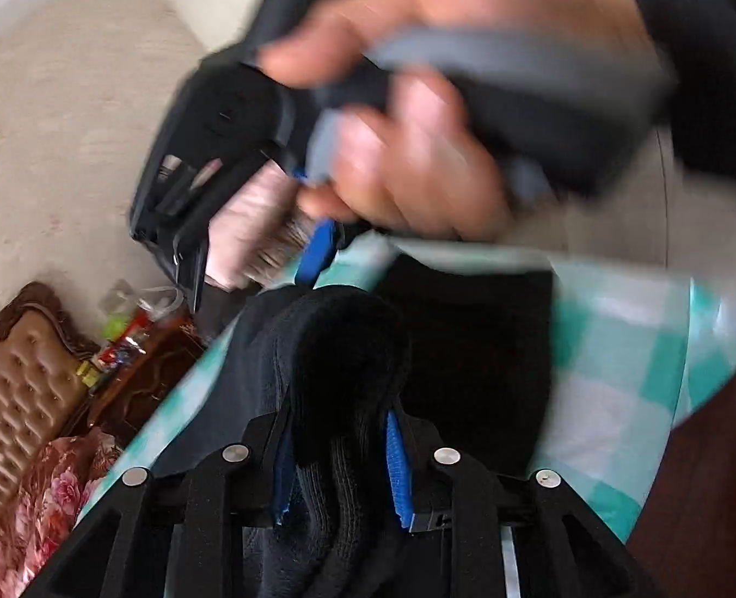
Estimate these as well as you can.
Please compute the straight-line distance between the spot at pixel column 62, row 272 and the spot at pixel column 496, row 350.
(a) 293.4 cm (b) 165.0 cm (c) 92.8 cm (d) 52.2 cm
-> (b)
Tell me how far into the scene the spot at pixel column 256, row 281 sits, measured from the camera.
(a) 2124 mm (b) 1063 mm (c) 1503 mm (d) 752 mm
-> (d)
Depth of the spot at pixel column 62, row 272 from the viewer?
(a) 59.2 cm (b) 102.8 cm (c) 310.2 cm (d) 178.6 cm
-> (b)
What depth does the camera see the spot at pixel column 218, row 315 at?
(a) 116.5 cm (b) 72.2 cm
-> (b)
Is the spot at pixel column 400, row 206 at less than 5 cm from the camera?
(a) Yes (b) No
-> (b)
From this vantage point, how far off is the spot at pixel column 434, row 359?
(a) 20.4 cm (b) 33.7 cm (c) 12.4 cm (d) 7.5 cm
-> (a)
